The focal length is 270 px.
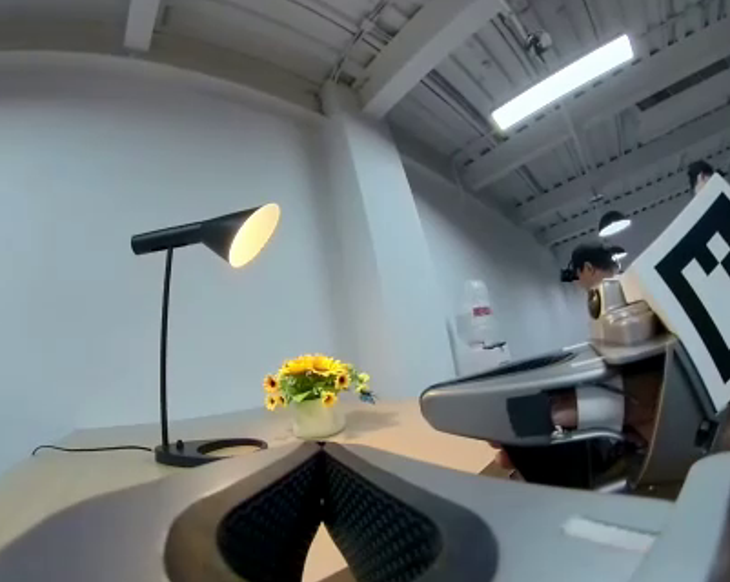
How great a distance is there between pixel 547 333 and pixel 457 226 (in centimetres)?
274.7

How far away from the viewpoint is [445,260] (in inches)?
104.44

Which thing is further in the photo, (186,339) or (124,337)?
(186,339)

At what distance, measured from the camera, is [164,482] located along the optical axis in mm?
55

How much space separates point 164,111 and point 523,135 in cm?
383.7

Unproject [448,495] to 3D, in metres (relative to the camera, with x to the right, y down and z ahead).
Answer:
(0.024, 0.055, 0.063)

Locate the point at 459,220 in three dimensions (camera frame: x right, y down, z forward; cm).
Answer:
(111.7, -82.1, 318.2)

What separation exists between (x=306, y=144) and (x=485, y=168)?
2.724 m

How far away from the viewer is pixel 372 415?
2.178ft

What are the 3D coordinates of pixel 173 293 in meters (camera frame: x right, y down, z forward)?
(-0.766, 0.004, 0.944)

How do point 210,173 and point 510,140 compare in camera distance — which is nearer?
point 210,173

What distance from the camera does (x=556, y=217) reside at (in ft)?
16.805

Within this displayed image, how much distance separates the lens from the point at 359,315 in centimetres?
152.2

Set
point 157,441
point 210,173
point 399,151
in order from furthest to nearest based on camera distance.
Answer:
point 399,151 → point 210,173 → point 157,441

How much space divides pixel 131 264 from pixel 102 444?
0.729m

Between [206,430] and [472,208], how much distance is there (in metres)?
3.832

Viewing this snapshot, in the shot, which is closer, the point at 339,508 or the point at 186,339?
the point at 339,508

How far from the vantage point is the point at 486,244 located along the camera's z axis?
3.547m

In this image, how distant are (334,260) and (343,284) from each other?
152 mm

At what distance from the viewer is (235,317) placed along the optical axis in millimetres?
1099

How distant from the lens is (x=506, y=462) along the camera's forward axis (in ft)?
0.466

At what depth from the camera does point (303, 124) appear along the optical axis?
6.194ft

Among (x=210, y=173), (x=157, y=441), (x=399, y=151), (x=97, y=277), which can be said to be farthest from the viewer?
(x=399, y=151)
